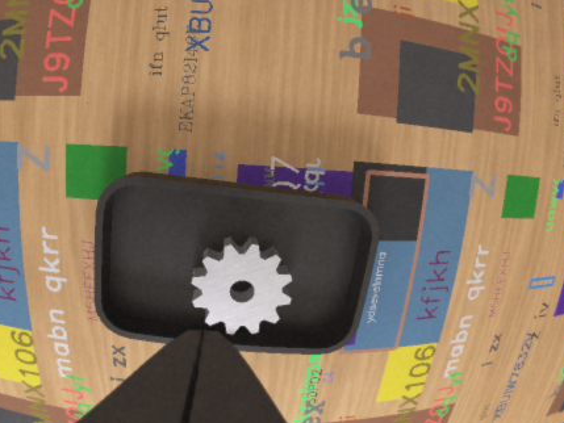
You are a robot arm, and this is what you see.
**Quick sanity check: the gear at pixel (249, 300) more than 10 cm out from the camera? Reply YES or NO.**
YES

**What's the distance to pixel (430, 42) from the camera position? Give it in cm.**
21.1 cm

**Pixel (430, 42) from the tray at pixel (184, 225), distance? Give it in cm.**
18.7 cm

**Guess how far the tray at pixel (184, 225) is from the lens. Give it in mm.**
209 mm

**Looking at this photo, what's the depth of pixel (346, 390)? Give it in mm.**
257 mm

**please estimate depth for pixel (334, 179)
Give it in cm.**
22.0 cm

